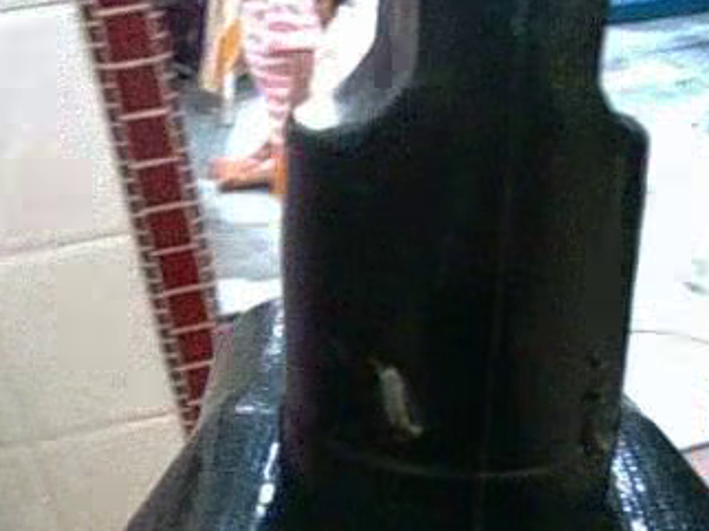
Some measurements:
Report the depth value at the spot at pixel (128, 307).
40.3 inches
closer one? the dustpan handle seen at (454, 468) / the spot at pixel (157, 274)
The dustpan handle seen at (454, 468)
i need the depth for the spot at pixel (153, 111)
36.5 inches
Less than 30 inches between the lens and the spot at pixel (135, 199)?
No
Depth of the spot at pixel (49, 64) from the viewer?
35.2 inches
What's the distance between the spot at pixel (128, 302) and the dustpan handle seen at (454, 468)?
39.4 inches
